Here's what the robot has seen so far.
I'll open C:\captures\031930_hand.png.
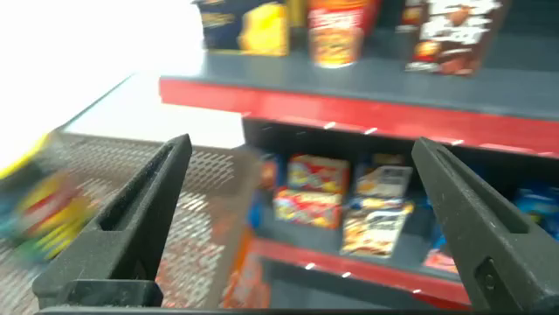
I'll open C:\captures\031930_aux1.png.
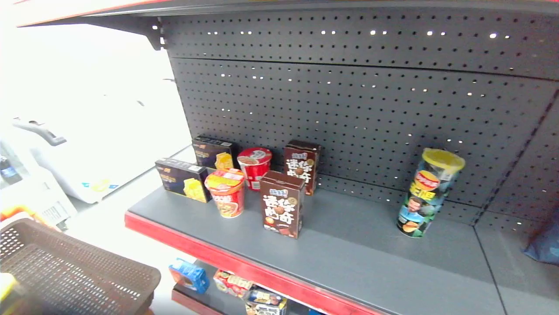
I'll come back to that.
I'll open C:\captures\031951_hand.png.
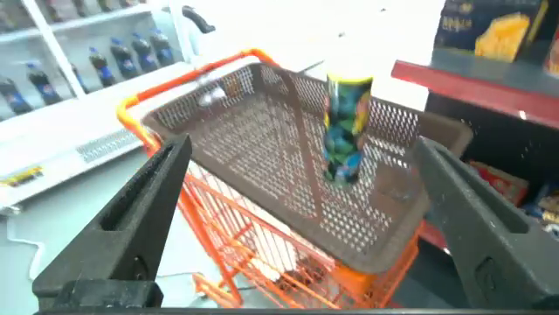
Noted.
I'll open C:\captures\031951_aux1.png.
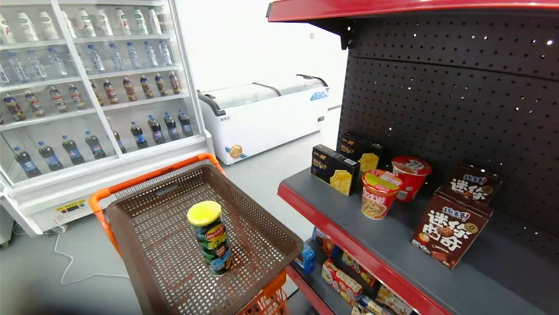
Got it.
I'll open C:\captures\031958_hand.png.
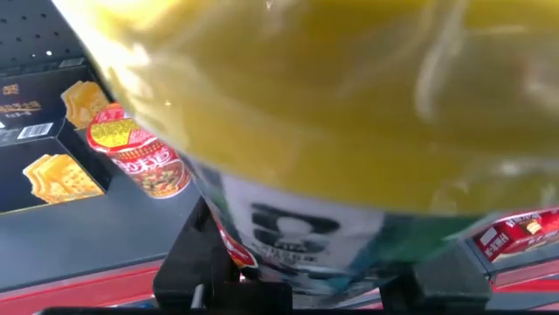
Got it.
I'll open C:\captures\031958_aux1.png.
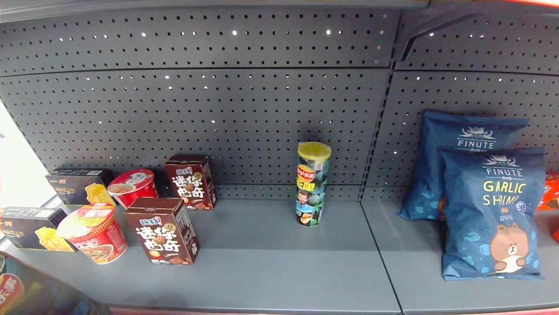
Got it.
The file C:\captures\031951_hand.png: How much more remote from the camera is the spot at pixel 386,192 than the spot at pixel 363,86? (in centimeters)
I'd say 11.8 centimeters.
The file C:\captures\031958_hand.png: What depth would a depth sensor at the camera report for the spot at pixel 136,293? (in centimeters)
It's 31.2 centimeters away.
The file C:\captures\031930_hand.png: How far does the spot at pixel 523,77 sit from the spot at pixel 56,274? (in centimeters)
Just about 56.8 centimeters.
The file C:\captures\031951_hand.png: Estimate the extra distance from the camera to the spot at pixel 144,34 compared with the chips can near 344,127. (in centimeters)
Around 127.2 centimeters deeper.
